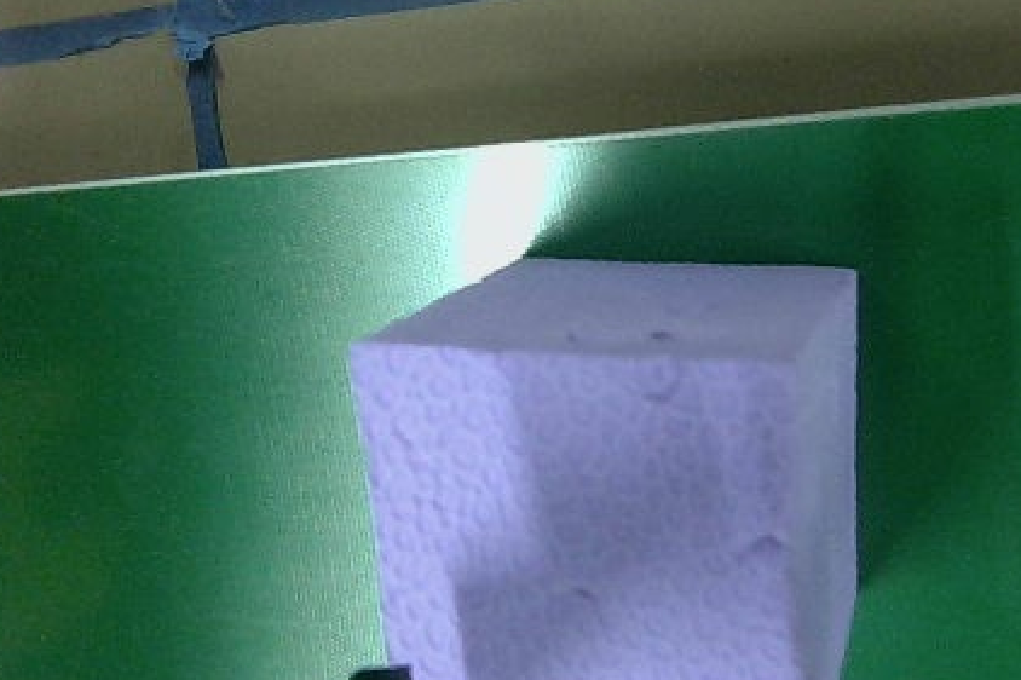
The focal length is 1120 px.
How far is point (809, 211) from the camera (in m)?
0.180
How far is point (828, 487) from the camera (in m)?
0.162
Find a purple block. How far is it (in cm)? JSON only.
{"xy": [627, 523], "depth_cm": 14.5}
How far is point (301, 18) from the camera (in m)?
0.274
